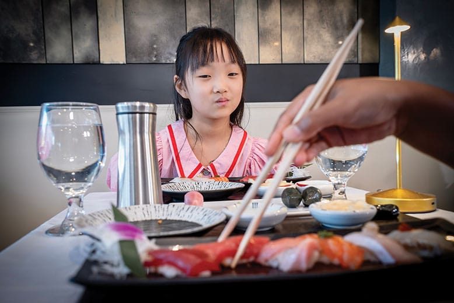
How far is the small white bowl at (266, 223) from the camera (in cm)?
64.3
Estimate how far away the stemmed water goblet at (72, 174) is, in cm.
72.5
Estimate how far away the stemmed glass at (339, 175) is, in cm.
98.1
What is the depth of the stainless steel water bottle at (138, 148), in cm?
82.0
